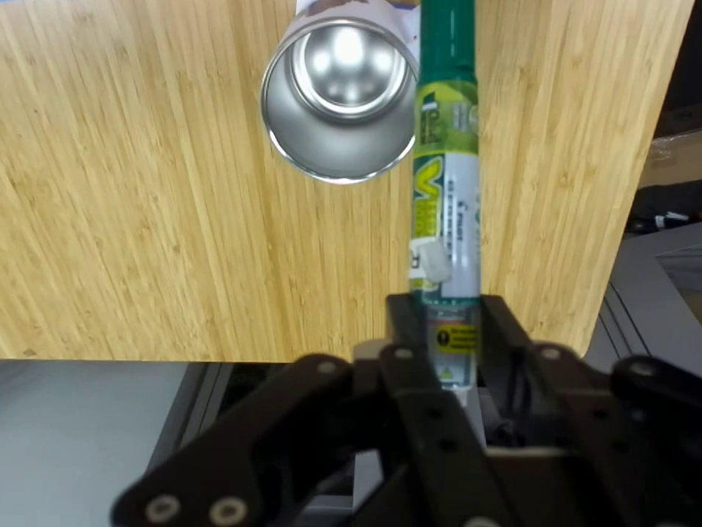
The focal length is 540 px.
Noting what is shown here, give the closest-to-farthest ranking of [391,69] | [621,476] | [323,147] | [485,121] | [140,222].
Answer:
[621,476], [323,147], [391,69], [485,121], [140,222]

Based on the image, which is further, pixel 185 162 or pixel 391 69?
pixel 185 162

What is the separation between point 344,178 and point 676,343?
1251 millimetres

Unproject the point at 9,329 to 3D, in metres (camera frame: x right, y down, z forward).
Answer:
(-0.358, 0.070, 0.564)

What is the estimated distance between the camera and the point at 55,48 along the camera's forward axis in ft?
1.27

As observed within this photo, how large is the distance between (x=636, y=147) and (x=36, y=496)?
3.384ft

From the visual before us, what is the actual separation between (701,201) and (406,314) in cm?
165.4

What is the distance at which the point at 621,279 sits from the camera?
145.3 cm

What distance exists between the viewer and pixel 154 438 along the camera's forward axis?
100.3cm

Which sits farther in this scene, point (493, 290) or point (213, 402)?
point (213, 402)

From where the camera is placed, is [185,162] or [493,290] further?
[493,290]

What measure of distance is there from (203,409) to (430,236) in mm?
1084

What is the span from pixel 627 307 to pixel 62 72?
4.535 feet

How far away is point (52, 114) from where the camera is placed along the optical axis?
0.42 m

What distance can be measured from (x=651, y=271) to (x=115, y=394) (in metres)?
1.36

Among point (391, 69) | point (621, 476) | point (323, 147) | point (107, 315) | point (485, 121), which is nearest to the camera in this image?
point (621, 476)

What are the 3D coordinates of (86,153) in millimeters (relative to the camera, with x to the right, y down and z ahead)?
(-215, -89, 437)

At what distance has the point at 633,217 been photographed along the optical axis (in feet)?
5.04

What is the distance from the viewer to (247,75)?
390mm

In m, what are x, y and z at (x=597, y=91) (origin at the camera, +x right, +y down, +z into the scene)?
(0.177, -0.124, 0.386)

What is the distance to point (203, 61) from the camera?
1.265ft

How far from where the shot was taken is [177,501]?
8.2cm

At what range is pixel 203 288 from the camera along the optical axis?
0.52 meters
